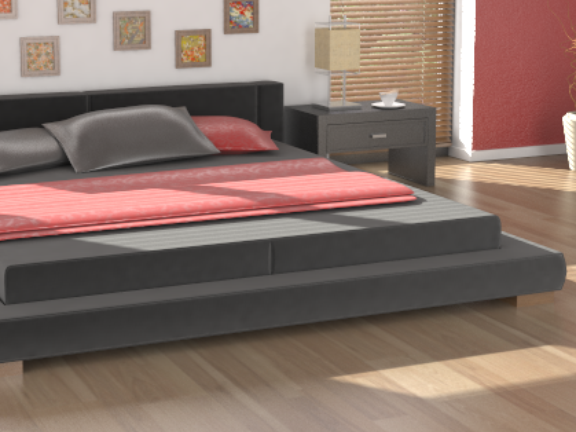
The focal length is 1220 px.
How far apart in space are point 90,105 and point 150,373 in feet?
8.21

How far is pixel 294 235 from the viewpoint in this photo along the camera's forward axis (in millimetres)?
4214

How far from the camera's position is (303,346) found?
160 inches

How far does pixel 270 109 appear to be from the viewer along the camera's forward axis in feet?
21.0

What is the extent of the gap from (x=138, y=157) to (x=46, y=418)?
2.19 meters

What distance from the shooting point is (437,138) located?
7483mm

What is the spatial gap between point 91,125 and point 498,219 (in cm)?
191

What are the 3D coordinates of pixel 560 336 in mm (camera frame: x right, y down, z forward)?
(893, 393, 4204)

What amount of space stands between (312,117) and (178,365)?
2.70m

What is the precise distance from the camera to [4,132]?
5.42m

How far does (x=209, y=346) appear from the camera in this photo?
13.2 feet

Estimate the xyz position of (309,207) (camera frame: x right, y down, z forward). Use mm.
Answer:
(79, -35, 4569)

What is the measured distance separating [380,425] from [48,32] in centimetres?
330

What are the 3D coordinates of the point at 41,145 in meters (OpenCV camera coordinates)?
(-1.10, -0.31, 5.38)

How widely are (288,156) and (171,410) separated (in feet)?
7.98

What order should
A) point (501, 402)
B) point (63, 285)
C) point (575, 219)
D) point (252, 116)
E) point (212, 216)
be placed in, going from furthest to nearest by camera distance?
1. point (252, 116)
2. point (575, 219)
3. point (212, 216)
4. point (63, 285)
5. point (501, 402)

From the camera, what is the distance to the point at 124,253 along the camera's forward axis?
395 cm

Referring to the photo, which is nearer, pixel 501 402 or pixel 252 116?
pixel 501 402

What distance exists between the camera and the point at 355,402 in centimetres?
358

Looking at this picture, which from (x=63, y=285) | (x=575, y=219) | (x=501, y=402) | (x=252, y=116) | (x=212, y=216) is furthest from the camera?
(x=252, y=116)

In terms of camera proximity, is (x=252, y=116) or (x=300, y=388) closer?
(x=300, y=388)

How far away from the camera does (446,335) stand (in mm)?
4192

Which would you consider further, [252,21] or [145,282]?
[252,21]
